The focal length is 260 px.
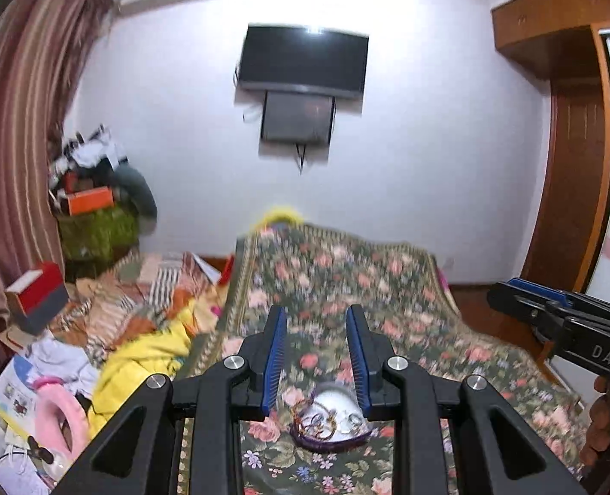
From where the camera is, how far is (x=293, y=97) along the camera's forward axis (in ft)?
4.313

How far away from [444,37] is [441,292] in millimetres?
1743

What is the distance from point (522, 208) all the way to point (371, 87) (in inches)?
63.69

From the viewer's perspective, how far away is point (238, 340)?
0.435 metres

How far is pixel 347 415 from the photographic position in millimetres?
294

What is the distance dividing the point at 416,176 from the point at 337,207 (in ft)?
1.853

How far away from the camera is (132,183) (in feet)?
4.226

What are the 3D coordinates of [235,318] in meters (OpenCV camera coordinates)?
(-0.164, 0.168, 0.592)

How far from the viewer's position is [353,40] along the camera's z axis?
3.925 feet

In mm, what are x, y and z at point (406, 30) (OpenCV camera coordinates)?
(645, -1443, 1206)

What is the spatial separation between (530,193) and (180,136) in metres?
2.749

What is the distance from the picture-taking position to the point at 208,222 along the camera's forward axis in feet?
5.332

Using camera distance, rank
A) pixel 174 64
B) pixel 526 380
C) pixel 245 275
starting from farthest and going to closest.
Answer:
pixel 174 64, pixel 245 275, pixel 526 380

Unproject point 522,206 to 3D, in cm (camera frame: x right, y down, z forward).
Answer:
(185.5, -35.0, 167.1)

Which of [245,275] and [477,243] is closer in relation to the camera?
[245,275]

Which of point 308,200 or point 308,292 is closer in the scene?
point 308,292

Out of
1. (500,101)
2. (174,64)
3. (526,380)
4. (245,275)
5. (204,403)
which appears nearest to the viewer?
(204,403)

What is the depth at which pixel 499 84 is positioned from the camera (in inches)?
51.76

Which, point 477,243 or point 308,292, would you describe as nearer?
point 308,292

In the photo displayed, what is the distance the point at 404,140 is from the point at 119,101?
1.953 m

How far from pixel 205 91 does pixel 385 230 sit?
1.479 m

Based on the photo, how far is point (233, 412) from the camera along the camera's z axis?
0.062 m

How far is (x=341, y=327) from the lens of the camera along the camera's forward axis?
51.2 centimetres
